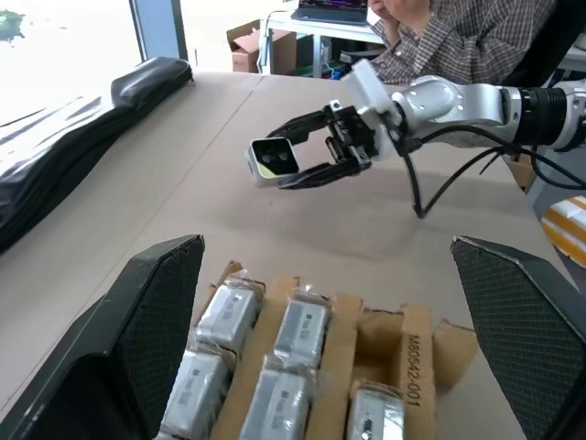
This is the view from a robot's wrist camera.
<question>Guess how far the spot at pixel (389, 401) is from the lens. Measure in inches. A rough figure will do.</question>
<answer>7 inches</answer>
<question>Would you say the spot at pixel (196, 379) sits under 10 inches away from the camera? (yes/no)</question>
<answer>yes</answer>
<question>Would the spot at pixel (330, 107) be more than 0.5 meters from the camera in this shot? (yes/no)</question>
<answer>no</answer>
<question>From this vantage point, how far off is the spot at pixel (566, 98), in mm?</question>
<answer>325 millimeters</answer>
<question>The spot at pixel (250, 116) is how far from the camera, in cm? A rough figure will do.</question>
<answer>54 centimeters</answer>
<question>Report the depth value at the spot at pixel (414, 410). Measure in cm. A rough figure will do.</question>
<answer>18 centimeters</answer>
